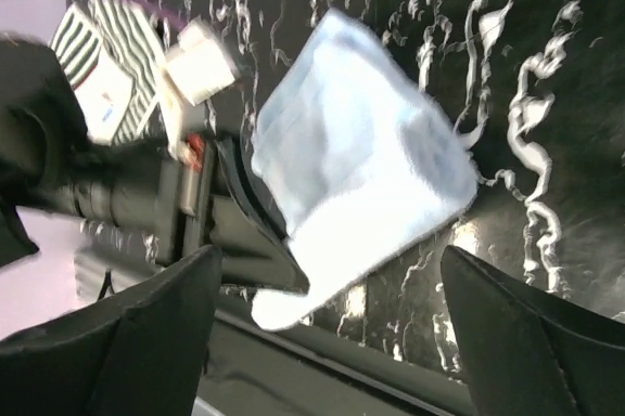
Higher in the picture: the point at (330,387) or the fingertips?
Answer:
The fingertips
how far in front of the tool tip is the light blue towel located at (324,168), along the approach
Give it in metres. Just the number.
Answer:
0.136
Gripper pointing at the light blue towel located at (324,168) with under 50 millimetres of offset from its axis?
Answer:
Nope
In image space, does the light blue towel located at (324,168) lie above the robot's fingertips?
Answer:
Yep
